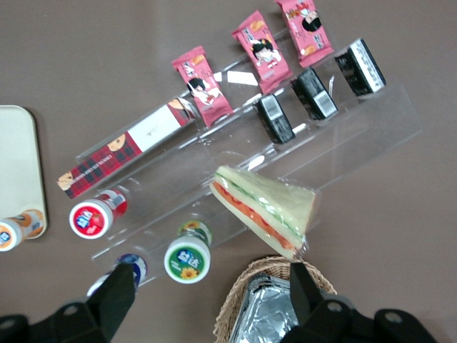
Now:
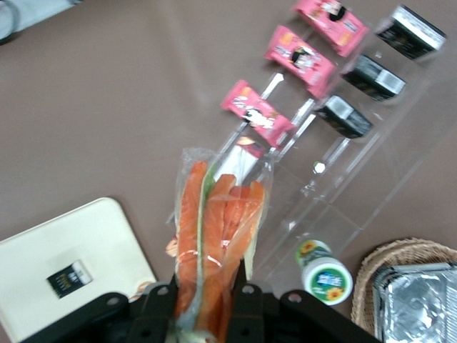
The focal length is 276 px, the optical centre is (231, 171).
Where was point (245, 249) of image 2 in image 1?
moved
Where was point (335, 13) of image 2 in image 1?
[309, 21]
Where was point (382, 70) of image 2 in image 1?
[322, 90]
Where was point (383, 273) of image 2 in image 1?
[260, 279]
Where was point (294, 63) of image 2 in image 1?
[255, 52]
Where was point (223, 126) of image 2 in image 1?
[169, 86]
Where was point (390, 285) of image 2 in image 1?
[261, 291]
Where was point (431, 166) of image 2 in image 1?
[342, 201]
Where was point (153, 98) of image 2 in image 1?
[110, 28]
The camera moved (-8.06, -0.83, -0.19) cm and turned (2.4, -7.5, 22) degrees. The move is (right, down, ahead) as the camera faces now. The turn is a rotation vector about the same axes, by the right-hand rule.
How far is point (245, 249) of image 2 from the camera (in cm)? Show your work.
In image 1: it moved, so can't triangulate
Estimated depth ≈ 13.1 cm
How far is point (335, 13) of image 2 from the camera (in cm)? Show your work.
In image 1: (309, 21)
Lens distortion: small
With the camera's turn undone = (309, 21) rotated by (-2.4, 7.5, -22) degrees = (285, 6)
Parallax in x = 285 - 335 = -50 px
Pixels from centre = 285 - 231 = 54 px
Depth = (focal length * move right - pixels from centre * move ahead) / parallax = (276 * (-8.06) - 54 * (-0.19)) / (-50) = (-2224.56 - (-10.26)) / (-50) = -2214.3 / (-50) = 44.3 cm
